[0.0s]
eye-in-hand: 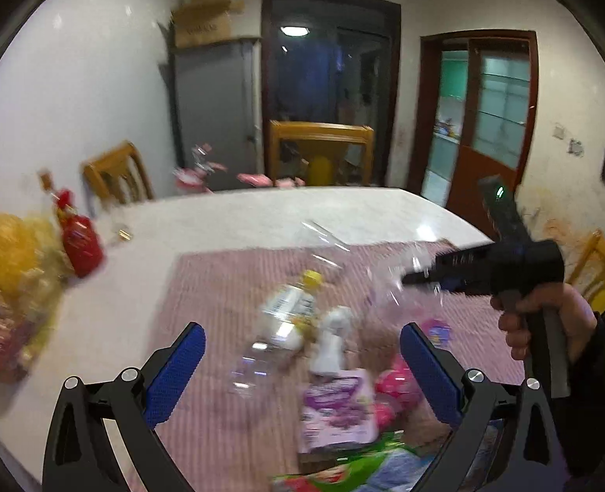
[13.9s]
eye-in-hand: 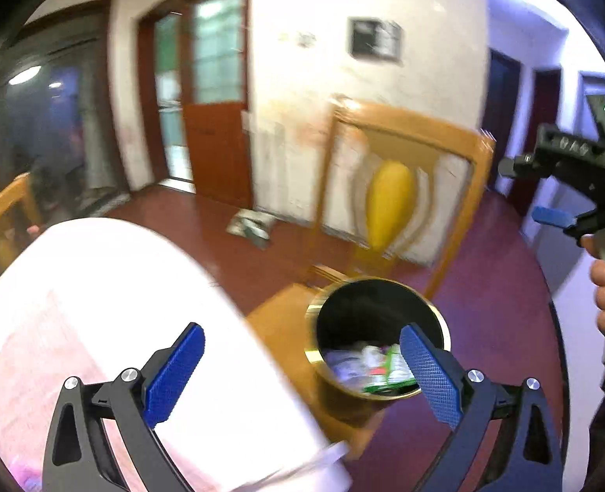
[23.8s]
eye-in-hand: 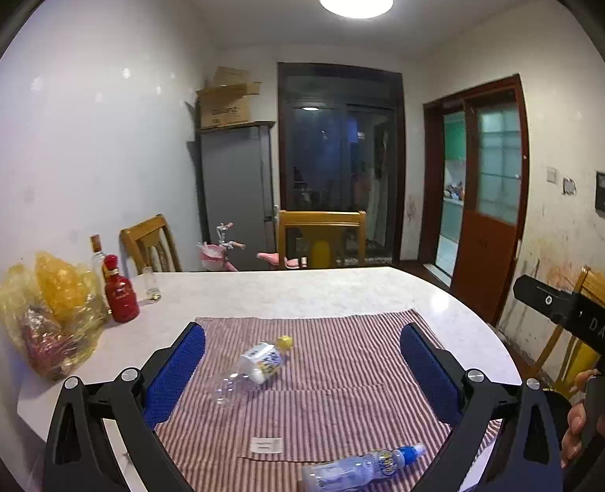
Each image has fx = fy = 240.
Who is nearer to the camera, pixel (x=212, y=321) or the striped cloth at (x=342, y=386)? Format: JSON {"result": "striped cloth at (x=342, y=386)"}
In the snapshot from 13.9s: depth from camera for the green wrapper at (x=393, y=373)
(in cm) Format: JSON {"result_cm": 37}
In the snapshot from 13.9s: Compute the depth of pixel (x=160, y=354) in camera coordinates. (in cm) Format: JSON {"result_cm": 8}
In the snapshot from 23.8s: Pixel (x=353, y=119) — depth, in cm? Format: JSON {"result_cm": 261}
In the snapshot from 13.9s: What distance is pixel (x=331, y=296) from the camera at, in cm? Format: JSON {"result_cm": 42}
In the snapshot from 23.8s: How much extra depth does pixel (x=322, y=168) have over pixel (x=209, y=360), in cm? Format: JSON {"result_cm": 233}
